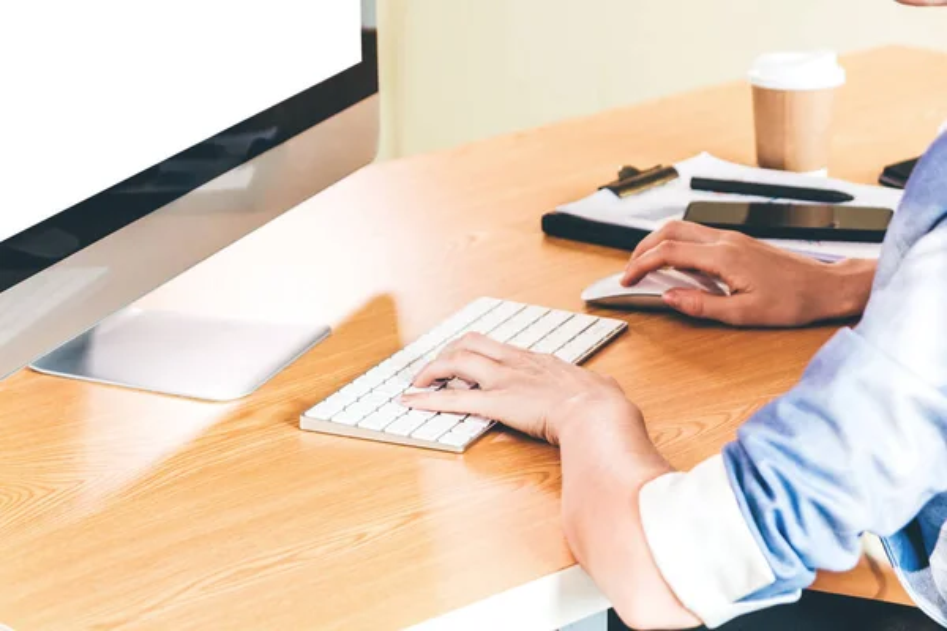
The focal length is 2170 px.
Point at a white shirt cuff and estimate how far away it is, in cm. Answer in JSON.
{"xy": [706, 543], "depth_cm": 117.9}
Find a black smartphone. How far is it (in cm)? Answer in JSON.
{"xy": [794, 220], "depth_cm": 162.9}
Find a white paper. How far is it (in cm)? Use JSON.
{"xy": [722, 169], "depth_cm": 178.5}
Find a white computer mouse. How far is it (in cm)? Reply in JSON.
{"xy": [647, 289], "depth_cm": 152.3}
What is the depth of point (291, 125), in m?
1.542
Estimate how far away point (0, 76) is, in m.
1.253
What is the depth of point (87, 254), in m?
1.336
